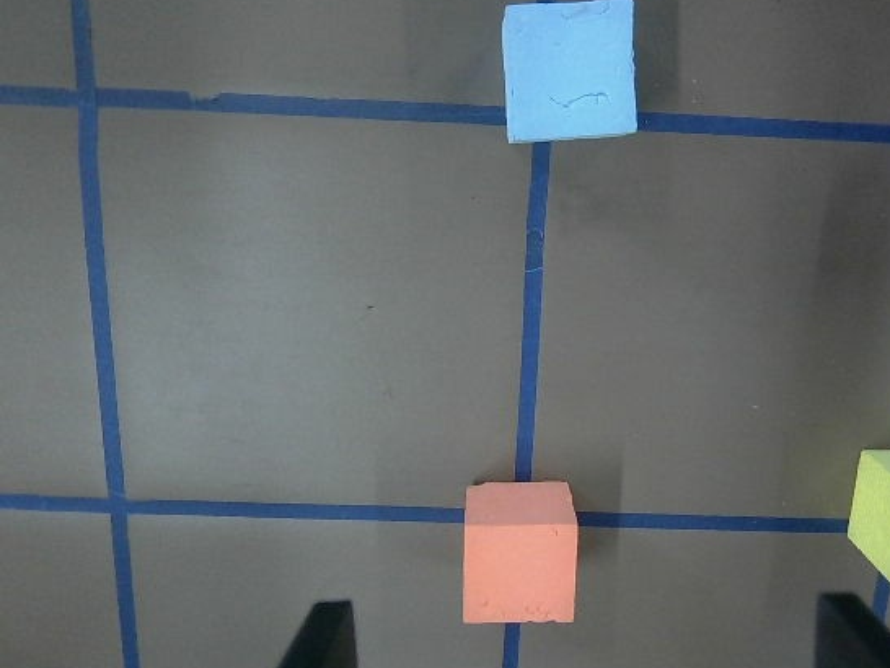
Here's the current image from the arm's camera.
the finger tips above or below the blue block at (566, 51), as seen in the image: below
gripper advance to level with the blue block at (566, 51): 21 cm
